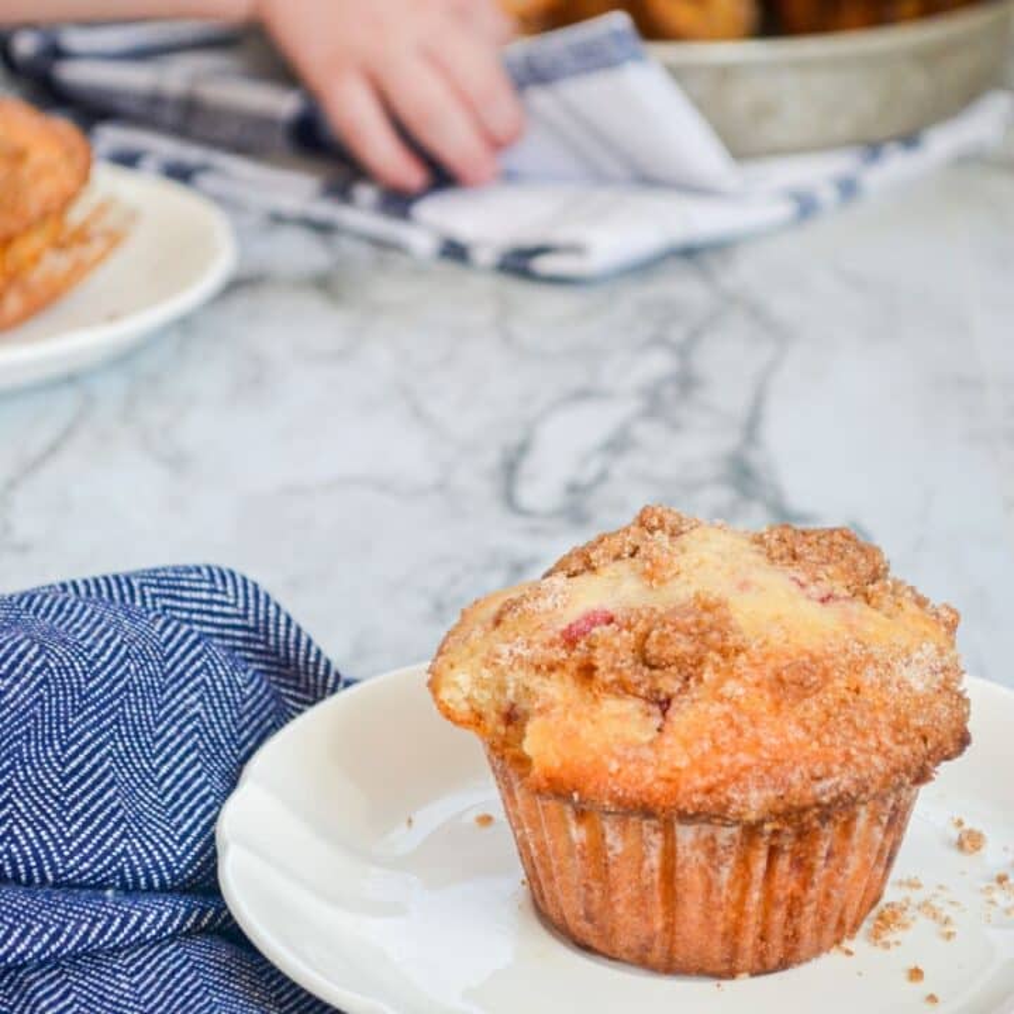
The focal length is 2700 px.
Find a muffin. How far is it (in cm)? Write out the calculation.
Position in the image: (709, 735)
Edge pixels: (455, 723), (966, 735)
Size in pixels = sqrt((966 - 455)**2 + (735 - 723)**2) = 511 px
Real size ~ 7.9 cm
Depth = focal length * real size / size in pixels = 2700 * 7.9 / 511 = 41.7 cm
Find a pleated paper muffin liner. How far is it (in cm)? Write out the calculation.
Position in the image: (702, 880)
Edge pixels: (524, 868), (883, 885)
Size in pixels = sqrt((883 - 524)**2 + (885 - 868)**2) = 359 px
Real size ~ 5.5 cm
Depth = focal length * real size / size in pixels = 2700 * 5.5 / 359 = 41.4 cm
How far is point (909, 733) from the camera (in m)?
0.410
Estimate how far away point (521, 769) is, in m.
0.416
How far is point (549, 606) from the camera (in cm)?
42.9
